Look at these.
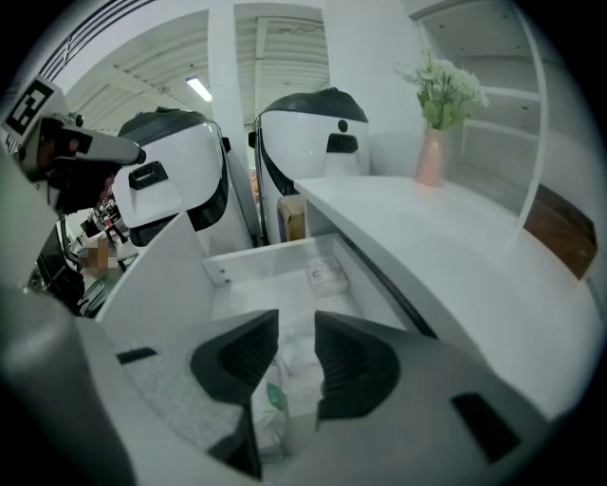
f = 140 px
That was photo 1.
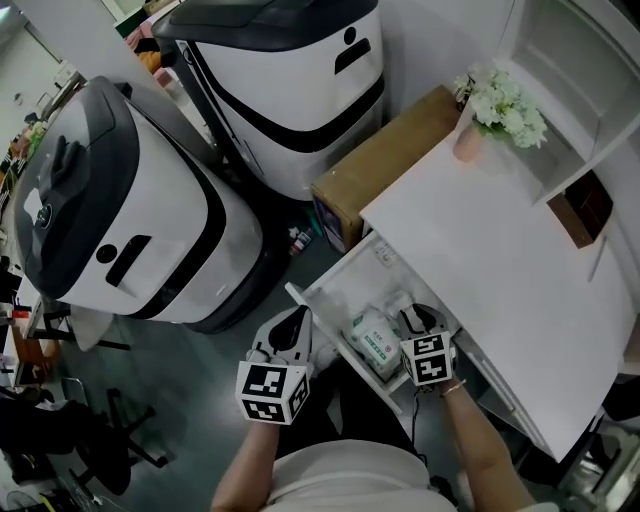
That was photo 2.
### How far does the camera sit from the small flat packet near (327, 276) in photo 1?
Roughly 0.263 m.

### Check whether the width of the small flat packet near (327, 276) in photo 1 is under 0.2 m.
Yes.

